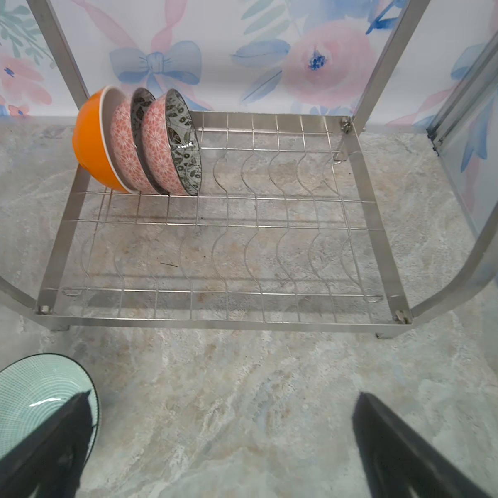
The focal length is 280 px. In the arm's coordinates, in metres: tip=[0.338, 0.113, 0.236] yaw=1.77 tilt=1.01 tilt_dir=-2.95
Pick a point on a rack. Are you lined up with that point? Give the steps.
Rack: pixel (268, 253)
Going straight down, the gripper lands at: (219, 420)
Gap right in the picture: about 0.065 m
Gap up in the picture: about 0.183 m
Picture right, in the arm's axes = (cos(yaw), sin(yaw)) = (cos(1.77), sin(1.77)) = (-0.198, 0.980)
Picture up, in the arm's axes = (-sin(yaw), cos(yaw)) = (-0.980, -0.198)
Move = gap right * picture right + gap up * picture up = 0.065 * (-0.198, 0.980) + 0.183 * (-0.980, -0.198) = (-0.192, 0.027) m
New position = tip + move = (0.338, 0.113) + (-0.192, 0.027) = (0.146, 0.140) m
Distance to move = sqrt((-0.192)^2 + 0.027^2) = 0.194 m
Lined up (within 0.02 m)? 0.194 >= 0.02, so no
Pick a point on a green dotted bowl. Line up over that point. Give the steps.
Green dotted bowl: pixel (38, 382)
Going straight down, the gripper lands at: (219, 420)
Gap right in the picture: about -0.179 m
Gap up in the picture: about 0.032 m
Picture right, in the arm's axes = (cos(yaw), sin(yaw)) = (cos(1.77), sin(1.77)) = (-0.198, 0.980)
Picture up, in the arm's axes = (-sin(yaw), cos(yaw)) = (-0.980, -0.198)
Move = gap right * picture right + gap up * picture up = -0.179 * (-0.198, 0.980) + 0.032 * (-0.980, -0.198) = (0.004, -0.182) m
New position = tip + move = (0.338, 0.113) + (0.004, -0.182) = (0.342, -0.069) m
Distance to move = sqrt(0.004^2 + (-0.182)^2) = 0.182 m
Already lined up (within 0.02 m)? 0.182 >= 0.02, so no
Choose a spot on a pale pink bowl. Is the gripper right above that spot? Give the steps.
Pale pink bowl: pixel (155, 128)
Going straight down, the gripper lands at: (219, 420)
Gap right in the picture: about -0.068 m
Gap up in the picture: about 0.249 m
Picture right, in the arm's axes = (cos(yaw), sin(yaw)) = (cos(1.77), sin(1.77)) = (-0.198, 0.980)
Picture up, in the arm's axes = (-sin(yaw), cos(yaw)) = (-0.980, -0.198)
Move = gap right * picture right + gap up * picture up = -0.068 * (-0.198, 0.980) + 0.249 * (-0.980, -0.198) = (-0.231, -0.116) m
New position = tip + move = (0.338, 0.113) + (-0.231, -0.116) = (0.107, -0.003) m
Distance to move = sqrt((-0.231)^2 + (-0.116)^2) = 0.258 m
Lined up (within 0.02 m)? 0.258 >= 0.02, so no
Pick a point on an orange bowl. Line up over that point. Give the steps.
Orange bowl: pixel (93, 120)
Going straight down, the gripper lands at: (219, 420)
Gap right in the picture: about -0.130 m
Gap up in the picture: about 0.252 m
Picture right, in the arm's axes = (cos(yaw), sin(yaw)) = (cos(1.77), sin(1.77)) = (-0.198, 0.980)
Picture up, in the arm's axes = (-sin(yaw), cos(yaw)) = (-0.980, -0.198)
Move = gap right * picture right + gap up * picture up = -0.130 * (-0.198, 0.980) + 0.252 * (-0.980, -0.198) = (-0.221, -0.177) m
New position = tip + move = (0.338, 0.113) + (-0.221, -0.177) = (0.117, -0.064) m
Distance to move = sqrt((-0.221)^2 + (-0.177)^2) = 0.283 m
Already lined up (within 0.02 m)? 0.283 >= 0.02, so no
